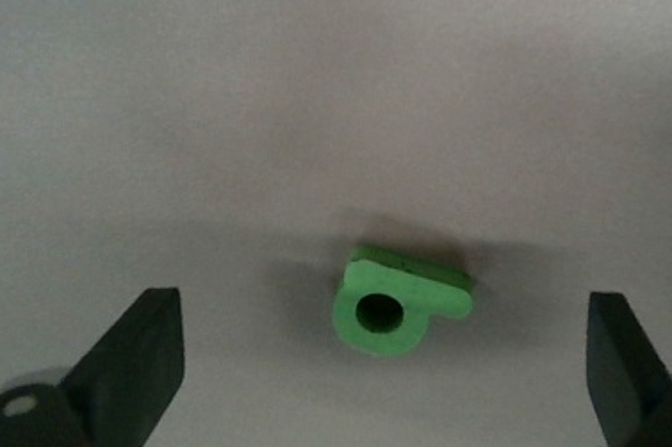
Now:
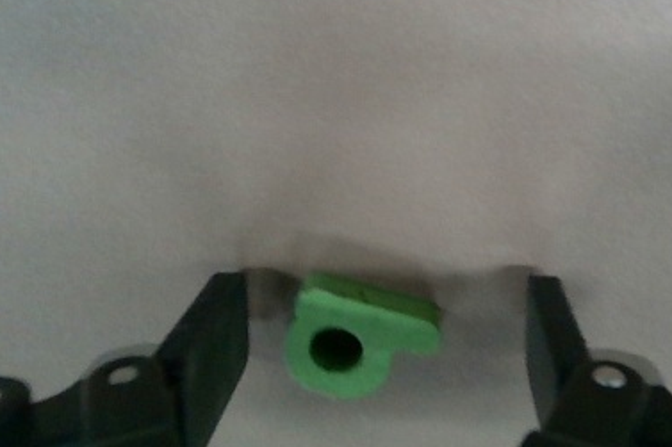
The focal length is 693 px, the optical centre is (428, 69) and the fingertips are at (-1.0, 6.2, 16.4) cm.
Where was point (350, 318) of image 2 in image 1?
[393, 286]
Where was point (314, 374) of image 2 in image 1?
[359, 335]
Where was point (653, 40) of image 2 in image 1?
[668, 43]
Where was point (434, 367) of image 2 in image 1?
[465, 329]
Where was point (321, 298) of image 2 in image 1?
[368, 267]
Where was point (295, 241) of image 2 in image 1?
[339, 215]
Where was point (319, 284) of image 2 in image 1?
[366, 255]
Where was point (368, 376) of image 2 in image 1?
[407, 336]
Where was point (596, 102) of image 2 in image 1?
[615, 97]
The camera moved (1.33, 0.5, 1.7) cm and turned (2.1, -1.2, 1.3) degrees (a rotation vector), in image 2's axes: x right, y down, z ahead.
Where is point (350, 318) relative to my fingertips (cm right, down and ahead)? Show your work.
Same point in image 1: (393, 286)
Lens distortion: small
Corrected for the turn = (393, 286) rotated by (-2.1, 1.2, -1.3) degrees = (412, 315)
Disparity in x = 412 - 350 = 62 px
Pixels from centre = 412 - 428 = -16 px
Depth = (focal length * move right - pixels from centre * move ahead) / disparity = (693 * 1.33 - (-16) * 1.7) / 62 = (921.69 - (-27.2)) / 62 = 948.89 / 62 = 15.3 cm
Right of the camera = (x - centre x) * depth / focal length = (350 - 428) * 15.3 / 693 = -1.7 cm
Down from the camera = (y - centre y) * depth / focal length = (318 - 69) * 15.3 / 693 = 5.5 cm
Offset = (right, down, depth) - fingertips = (-1.7, 5.5, 15.3) - (-1.0, 6.2, 16.4) = (-0.7, -0.7, -1.1) cm
Between the fingers? yes
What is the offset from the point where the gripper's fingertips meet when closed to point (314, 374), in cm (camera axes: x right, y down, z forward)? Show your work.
Same point in image 1: (359, 335)
Lens distortion: small
Corrected for the turn = (359, 335) rotated by (-2.1, 1.2, -1.3) degrees = (379, 365)
Disparity in x = 379 - 314 = 65 px
Pixels from centre = 379 - 428 = -49 px
Depth = (focal length * move right - pixels from centre * move ahead) / disparity = (693 * 1.33 - (-49) * 1.7) / 65 = (921.69 - (-83.3)) / 65 = 1004.99 / 65 = 15.5 cm
Right of the camera = (x - centre x) * depth / focal length = (314 - 428) * 15.5 / 693 = -2.5 cm
Down from the camera = (y - centre y) * depth / focal length = (374 - 69) * 15.5 / 693 = 6.8 cm
Offset = (right, down, depth) - fingertips = (-2.5, 6.8, 15.5) - (-1.0, 6.2, 16.4) = (-1.5, 0.6, -0.9) cm
Between the fingers? yes
